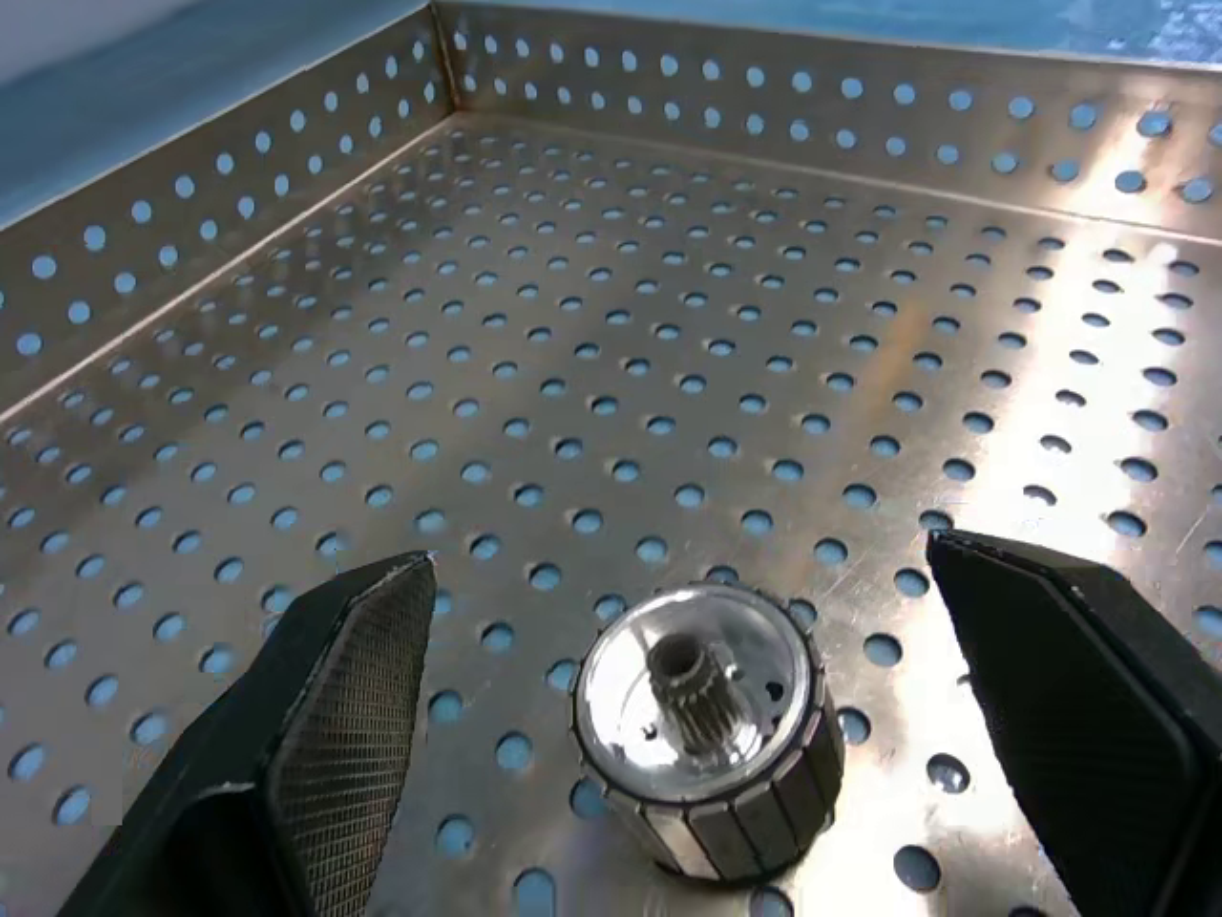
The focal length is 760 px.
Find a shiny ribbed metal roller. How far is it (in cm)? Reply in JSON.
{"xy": [760, 755], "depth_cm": 10.6}
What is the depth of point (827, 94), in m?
0.253
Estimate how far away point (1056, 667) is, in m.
0.074
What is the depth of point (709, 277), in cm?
24.1
